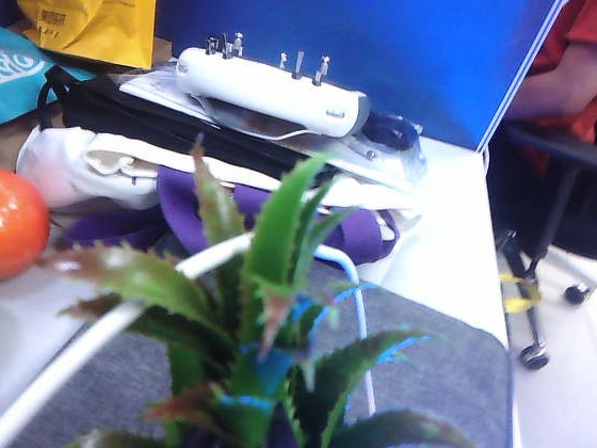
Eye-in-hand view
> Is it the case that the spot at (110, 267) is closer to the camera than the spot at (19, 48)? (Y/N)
Y.
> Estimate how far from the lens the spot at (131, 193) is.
345 millimeters.
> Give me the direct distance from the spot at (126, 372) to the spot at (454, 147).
483 millimeters.
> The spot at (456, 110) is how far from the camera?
583 millimeters.
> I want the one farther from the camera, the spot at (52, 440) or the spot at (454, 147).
The spot at (454, 147).
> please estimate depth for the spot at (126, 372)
297 millimeters.
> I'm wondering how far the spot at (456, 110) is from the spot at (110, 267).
569 millimeters.
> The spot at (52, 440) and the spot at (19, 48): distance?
387 millimeters.
